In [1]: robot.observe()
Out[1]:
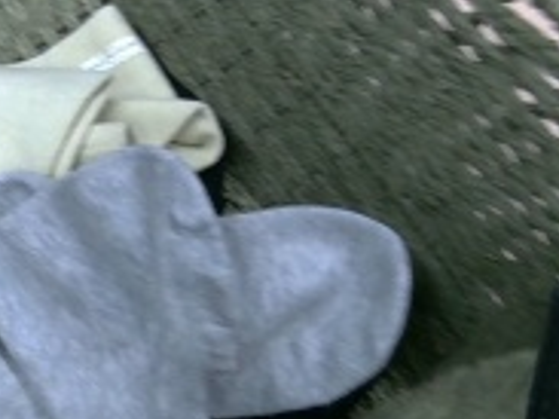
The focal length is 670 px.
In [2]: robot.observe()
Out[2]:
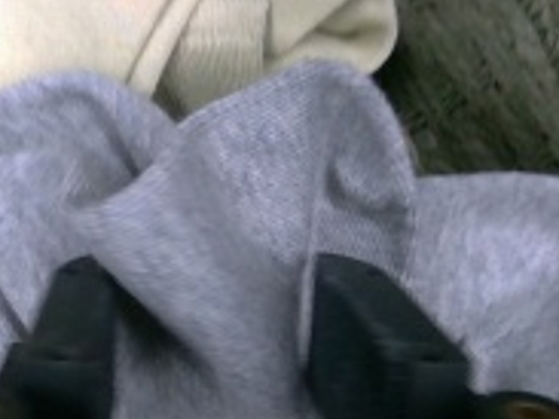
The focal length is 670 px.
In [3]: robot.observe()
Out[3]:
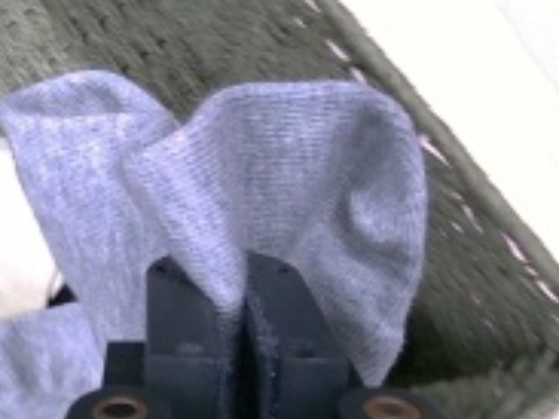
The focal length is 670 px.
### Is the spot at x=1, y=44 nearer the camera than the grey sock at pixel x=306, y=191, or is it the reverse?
The grey sock at pixel x=306, y=191.

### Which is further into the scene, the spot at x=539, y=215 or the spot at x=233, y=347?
The spot at x=539, y=215.

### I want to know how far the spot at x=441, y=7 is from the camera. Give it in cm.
34.3 cm.

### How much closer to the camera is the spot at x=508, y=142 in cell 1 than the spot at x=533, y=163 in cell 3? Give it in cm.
15.1 cm.

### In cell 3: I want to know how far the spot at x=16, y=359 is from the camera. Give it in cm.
23.5 cm.

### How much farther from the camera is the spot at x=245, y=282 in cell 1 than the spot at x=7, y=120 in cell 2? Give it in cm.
10.3 cm.

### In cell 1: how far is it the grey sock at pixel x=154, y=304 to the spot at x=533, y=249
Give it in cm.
10.9 cm.

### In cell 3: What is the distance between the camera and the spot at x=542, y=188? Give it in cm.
33.6 cm.

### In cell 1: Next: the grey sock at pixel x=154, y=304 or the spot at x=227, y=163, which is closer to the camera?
The grey sock at pixel x=154, y=304.

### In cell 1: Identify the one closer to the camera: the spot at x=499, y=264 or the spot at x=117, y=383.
The spot at x=117, y=383.

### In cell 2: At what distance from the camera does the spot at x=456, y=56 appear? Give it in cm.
18.2 cm.

